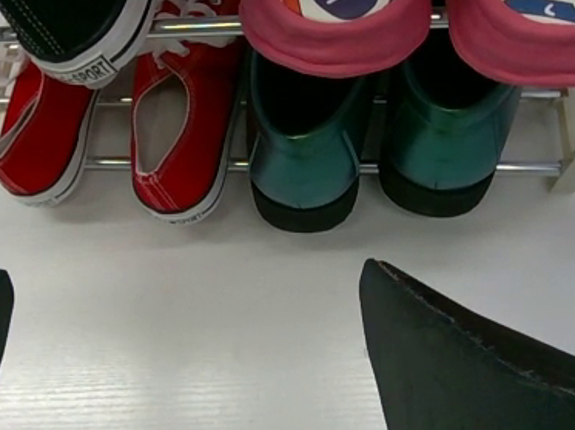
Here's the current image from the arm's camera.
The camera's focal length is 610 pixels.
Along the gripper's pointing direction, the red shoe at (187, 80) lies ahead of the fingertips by 240 mm.
